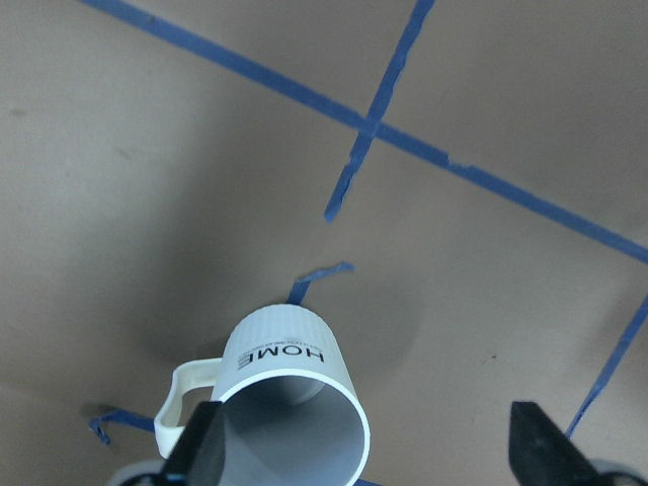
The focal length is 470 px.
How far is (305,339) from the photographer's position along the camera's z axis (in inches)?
11.48

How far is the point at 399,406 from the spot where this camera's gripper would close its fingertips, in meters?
0.23

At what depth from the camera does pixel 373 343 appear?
0.36 m

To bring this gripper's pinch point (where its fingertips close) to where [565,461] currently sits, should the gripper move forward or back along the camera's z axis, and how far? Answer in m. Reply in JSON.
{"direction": "back", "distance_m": 0.049}

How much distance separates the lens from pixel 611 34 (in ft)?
1.08

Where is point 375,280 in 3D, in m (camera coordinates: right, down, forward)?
(0.035, 0.029, 0.347)

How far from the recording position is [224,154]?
315mm

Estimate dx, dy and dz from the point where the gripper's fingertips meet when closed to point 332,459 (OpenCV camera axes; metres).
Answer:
(-0.009, 0.077, 0.131)

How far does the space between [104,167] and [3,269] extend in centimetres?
9.8

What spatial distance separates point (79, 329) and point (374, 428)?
0.23 meters

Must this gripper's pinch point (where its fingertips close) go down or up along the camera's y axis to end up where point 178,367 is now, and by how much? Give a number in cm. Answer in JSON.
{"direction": "down", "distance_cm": 3.2}

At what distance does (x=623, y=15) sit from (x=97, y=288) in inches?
16.31

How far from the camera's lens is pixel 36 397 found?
334mm

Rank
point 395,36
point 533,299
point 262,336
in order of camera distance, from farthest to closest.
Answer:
point 533,299 > point 395,36 > point 262,336

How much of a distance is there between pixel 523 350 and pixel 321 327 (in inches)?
6.75

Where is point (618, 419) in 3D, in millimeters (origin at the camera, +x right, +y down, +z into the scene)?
(250, 153, 402)

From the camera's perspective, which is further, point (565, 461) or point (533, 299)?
point (533, 299)

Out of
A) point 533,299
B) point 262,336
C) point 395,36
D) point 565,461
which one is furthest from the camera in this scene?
point 533,299

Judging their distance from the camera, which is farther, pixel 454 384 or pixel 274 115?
pixel 454 384

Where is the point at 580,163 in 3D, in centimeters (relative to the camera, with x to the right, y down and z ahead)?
(18.8, -5.9, 34.8)

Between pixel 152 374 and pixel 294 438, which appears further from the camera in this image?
pixel 152 374

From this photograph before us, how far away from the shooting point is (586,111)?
340 mm

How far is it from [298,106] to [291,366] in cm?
16.9

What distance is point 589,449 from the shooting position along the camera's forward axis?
405mm

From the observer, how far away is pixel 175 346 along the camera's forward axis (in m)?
0.34

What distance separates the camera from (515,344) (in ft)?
1.23

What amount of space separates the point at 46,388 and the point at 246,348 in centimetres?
16.5
